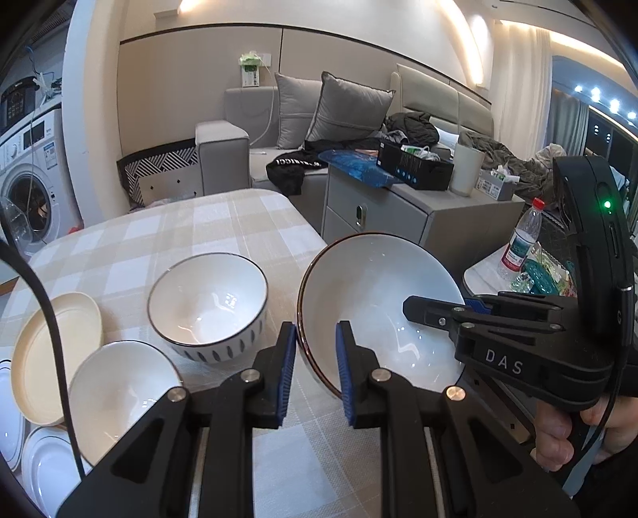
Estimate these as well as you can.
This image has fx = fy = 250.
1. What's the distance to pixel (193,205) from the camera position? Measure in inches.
I'd say 18.4in.
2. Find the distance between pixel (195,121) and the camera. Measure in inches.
The depth is 45.7in.
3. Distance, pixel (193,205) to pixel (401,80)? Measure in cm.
~182.1cm
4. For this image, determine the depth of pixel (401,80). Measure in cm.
That's 139.2cm.
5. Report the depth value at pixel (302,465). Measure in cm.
The depth is 14.5cm.
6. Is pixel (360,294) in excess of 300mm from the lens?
no
